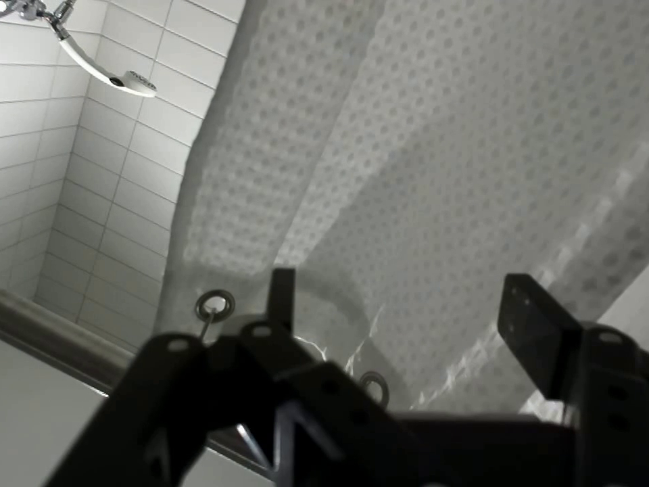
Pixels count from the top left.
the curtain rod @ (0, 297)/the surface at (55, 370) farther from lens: The surface at (55, 370).
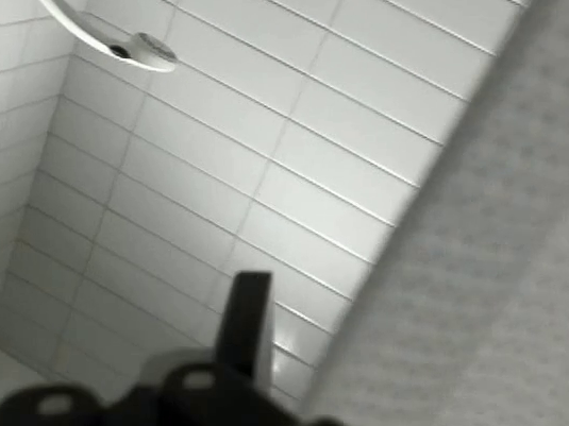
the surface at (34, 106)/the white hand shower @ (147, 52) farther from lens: The surface at (34, 106).
